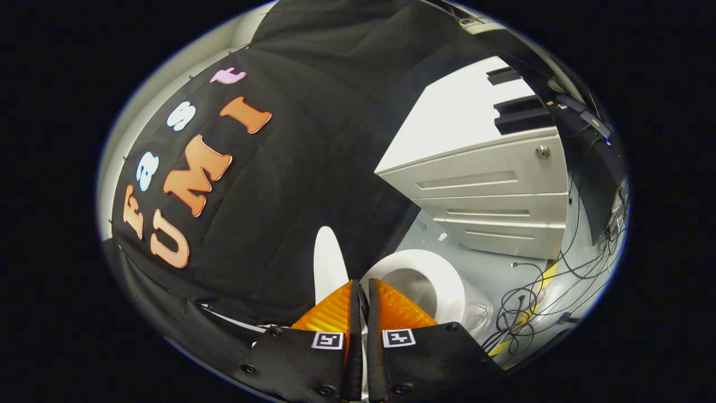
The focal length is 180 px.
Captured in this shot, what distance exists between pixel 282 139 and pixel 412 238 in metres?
1.148

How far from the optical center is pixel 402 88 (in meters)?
1.085

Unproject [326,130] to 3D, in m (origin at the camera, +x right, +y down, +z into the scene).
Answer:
(-0.228, -0.566, 1.048)

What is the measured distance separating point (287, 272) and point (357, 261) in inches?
19.92

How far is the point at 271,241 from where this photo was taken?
0.968m

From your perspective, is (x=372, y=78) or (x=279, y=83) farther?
(x=372, y=78)

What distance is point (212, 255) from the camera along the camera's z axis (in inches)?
31.29

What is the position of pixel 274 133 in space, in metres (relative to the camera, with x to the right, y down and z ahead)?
(-0.525, -0.511, 0.912)

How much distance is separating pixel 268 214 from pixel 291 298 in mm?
716

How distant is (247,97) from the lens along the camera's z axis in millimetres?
786

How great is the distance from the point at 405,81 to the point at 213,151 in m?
1.465

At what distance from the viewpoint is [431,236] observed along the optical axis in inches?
44.80

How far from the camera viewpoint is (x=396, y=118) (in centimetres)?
120.3

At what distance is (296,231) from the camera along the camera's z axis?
3.400ft

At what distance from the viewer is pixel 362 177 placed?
47.00 inches

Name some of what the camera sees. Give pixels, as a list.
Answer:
- white drawer cabinet [487,190]
- yellow floor strip [545,277]
- white toilet [442,291]
- white lid [327,259]

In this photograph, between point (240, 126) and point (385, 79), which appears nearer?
point (240, 126)
